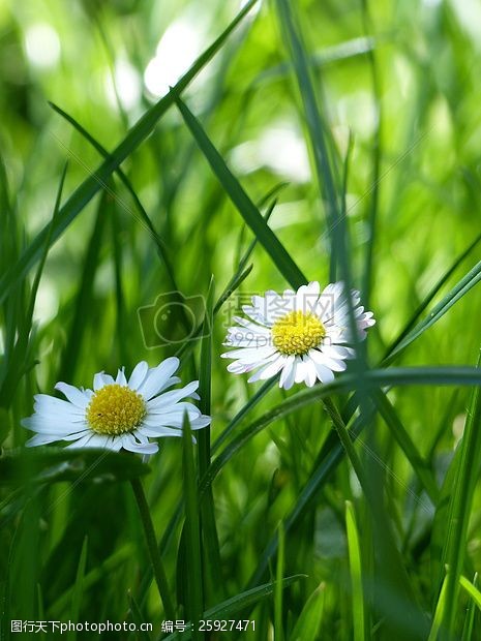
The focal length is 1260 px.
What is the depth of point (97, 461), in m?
0.15
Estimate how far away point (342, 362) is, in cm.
15.4
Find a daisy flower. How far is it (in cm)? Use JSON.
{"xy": [117, 411], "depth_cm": 15.3}
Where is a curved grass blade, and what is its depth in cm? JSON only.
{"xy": [191, 532], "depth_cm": 14.7}
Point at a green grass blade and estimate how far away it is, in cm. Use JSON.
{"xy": [203, 461], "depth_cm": 16.0}
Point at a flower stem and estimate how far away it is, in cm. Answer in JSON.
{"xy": [153, 548], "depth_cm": 15.0}
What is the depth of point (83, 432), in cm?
15.4
